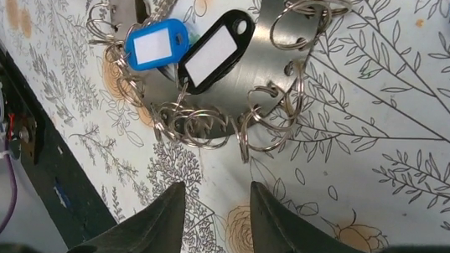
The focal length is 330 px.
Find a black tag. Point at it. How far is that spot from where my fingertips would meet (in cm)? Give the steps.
Where the fingertips would meet: pixel (216, 189), depth ≈ 14.9 cm
Black tag: pixel (222, 46), depth ≈ 15.2 cm
Ahead = object depth − fingertip depth = 15.2 − 14.9 = 0.3 cm
Right of the fingertips ≈ 0.3 cm
Down from the fingertips ≈ -6.6 cm
Straight-line distance = √(ahead² + right² + down²) = √(0.3² + 0.3² + (-6.6)²) = 6.6 cm
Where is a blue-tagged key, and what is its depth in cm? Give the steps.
Pixel: (157, 46)
Opposite edges: (151, 24), (162, 65)
Size in pixels = √((162 − 151)² + (65 − 24)²) = 42 px
True size ≈ 2.3 cm
Distance from the camera = focal length × true size / size in pixels = 330 × 2.3 / 42 = 18.1 cm
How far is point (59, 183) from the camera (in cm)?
35.4
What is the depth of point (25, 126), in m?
0.38
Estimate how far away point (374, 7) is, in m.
0.11
